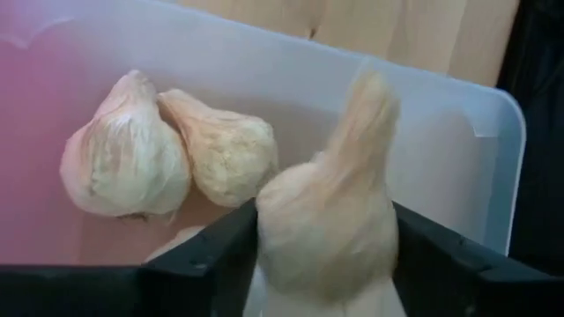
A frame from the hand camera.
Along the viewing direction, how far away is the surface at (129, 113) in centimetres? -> Approximately 10.0 centimetres.
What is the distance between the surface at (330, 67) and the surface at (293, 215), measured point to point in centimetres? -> Approximately 11.5 centimetres.
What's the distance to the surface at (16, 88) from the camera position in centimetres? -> Approximately 12.4 centimetres.
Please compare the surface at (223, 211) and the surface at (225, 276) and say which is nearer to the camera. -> The surface at (225, 276).
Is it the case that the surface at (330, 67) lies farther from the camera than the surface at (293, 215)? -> Yes.
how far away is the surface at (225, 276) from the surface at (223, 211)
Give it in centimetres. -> Approximately 8.7 centimetres.
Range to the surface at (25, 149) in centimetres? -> Approximately 12.6 centimetres.
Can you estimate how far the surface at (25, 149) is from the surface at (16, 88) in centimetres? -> Approximately 2.7 centimetres.
